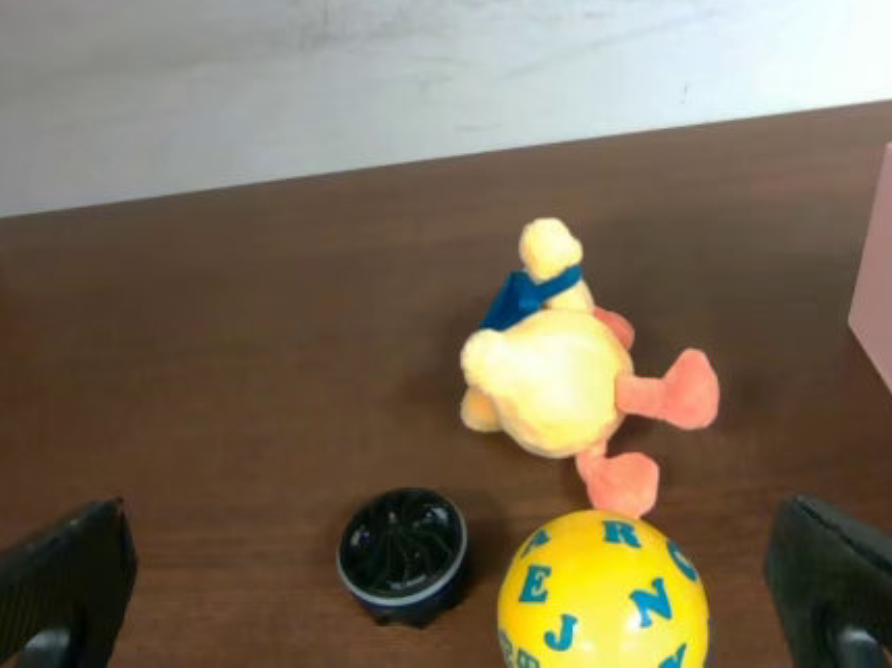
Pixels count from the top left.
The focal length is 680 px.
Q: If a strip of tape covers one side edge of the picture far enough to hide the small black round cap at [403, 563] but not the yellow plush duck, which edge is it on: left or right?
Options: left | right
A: left
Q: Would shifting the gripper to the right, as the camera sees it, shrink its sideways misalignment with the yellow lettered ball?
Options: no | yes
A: yes
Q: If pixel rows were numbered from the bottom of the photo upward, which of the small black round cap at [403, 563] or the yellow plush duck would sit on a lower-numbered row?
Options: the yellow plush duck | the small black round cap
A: the small black round cap
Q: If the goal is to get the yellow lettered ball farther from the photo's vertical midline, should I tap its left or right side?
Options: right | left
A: left
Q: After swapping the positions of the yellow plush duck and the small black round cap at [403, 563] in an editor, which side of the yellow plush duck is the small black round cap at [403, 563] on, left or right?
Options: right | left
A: right
